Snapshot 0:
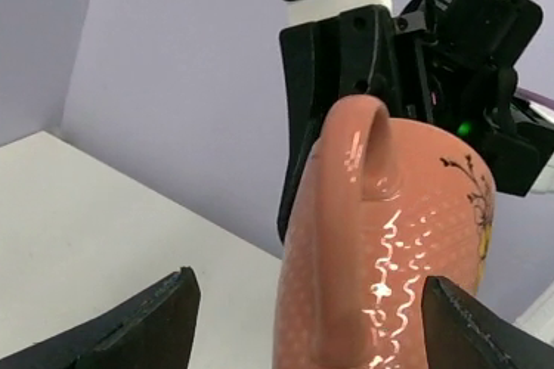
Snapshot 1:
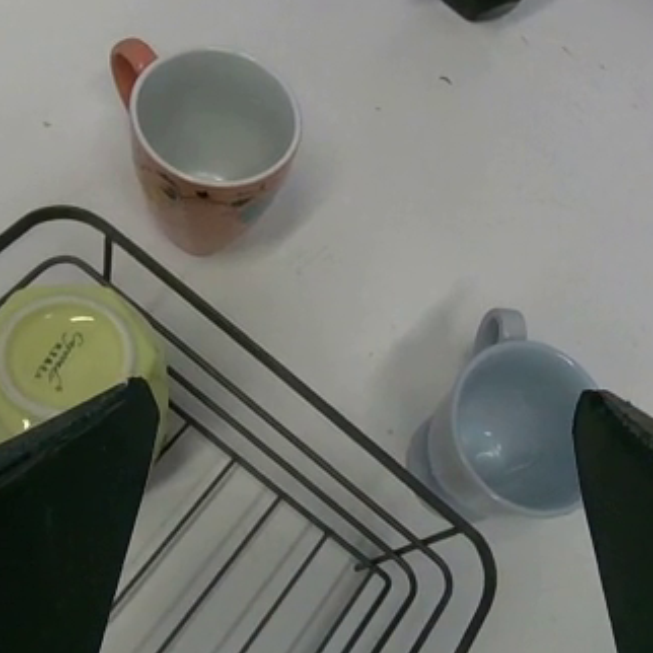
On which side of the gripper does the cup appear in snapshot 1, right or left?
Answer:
Left
